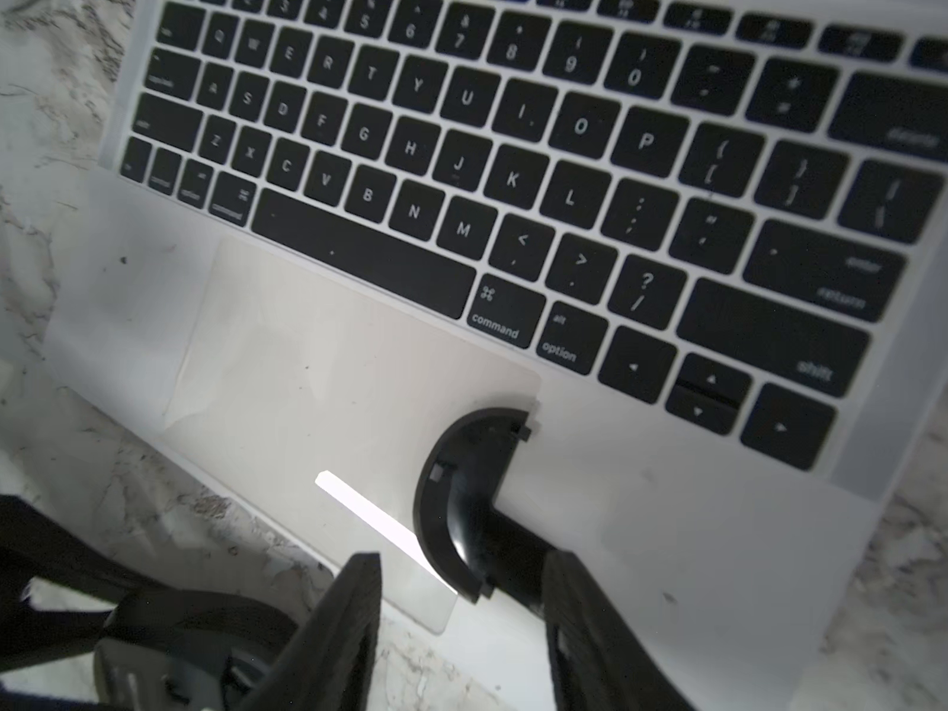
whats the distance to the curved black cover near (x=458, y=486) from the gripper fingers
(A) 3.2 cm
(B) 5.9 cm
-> A
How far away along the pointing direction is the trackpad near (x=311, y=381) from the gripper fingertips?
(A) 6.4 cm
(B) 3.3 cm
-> A
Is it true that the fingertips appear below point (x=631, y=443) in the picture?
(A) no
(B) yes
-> B
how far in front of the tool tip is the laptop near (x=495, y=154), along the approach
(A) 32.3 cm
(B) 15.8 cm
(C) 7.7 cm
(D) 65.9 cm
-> C
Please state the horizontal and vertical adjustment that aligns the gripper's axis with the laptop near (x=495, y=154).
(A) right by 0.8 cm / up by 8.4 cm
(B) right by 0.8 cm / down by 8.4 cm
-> A
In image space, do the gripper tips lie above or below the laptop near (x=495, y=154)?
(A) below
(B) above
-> A
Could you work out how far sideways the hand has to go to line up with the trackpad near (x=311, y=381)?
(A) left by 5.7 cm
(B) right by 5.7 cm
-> A
